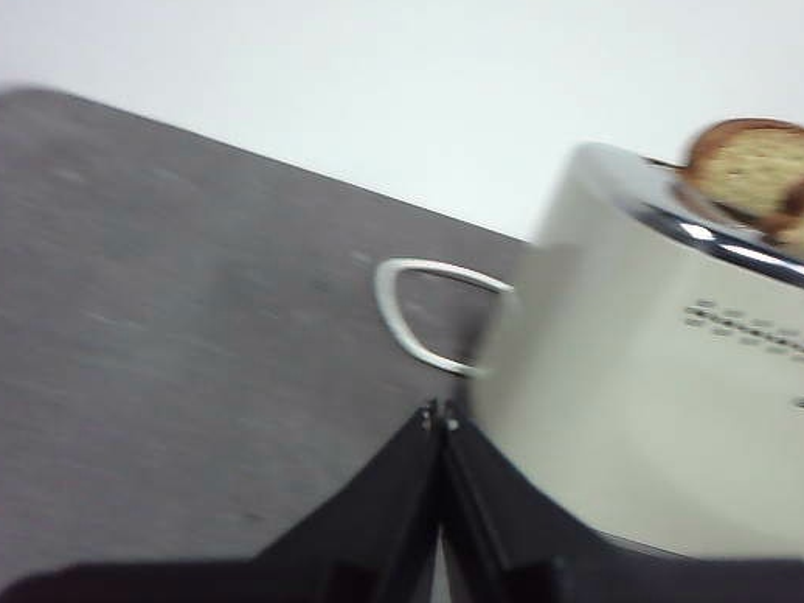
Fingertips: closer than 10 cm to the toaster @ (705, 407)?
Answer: no
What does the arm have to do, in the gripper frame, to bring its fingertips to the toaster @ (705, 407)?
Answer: right: 12.0 cm; down: 9.5 cm; forward: 17.5 cm
